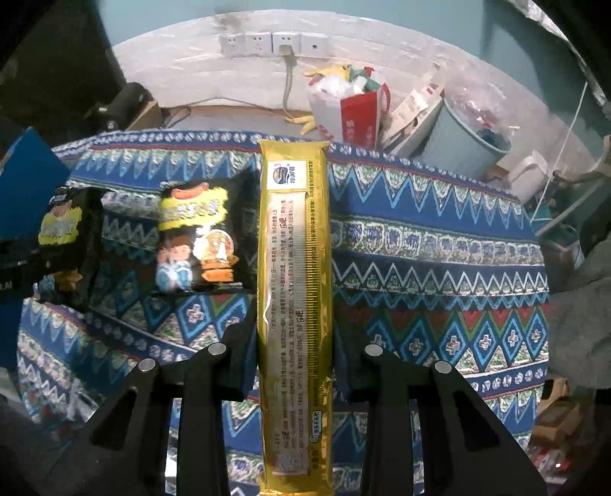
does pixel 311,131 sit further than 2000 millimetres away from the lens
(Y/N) N
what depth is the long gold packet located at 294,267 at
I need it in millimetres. The depth is 98 millimetres.
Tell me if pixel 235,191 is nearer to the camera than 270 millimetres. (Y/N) Y
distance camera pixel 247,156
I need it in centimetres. About 20.3 centimetres from the camera.
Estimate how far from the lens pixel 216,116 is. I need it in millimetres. Roughly 779 millimetres from the viewpoint.
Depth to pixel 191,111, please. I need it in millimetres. About 792 millimetres.
